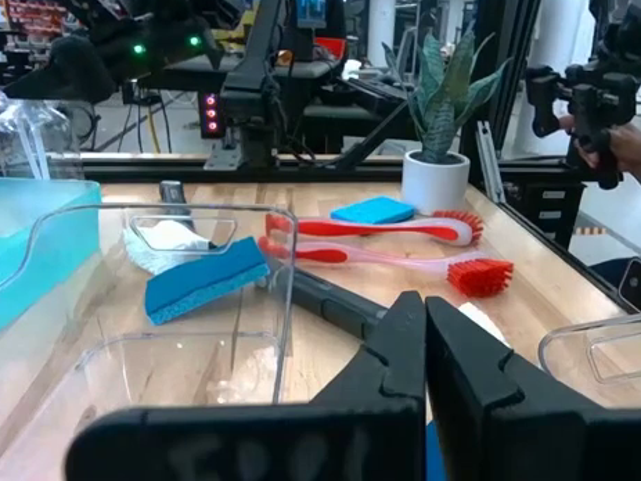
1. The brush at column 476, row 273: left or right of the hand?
right
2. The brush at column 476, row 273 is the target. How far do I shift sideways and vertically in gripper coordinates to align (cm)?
7.8 right, then 13.1 down
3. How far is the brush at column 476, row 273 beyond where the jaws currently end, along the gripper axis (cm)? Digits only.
31.1
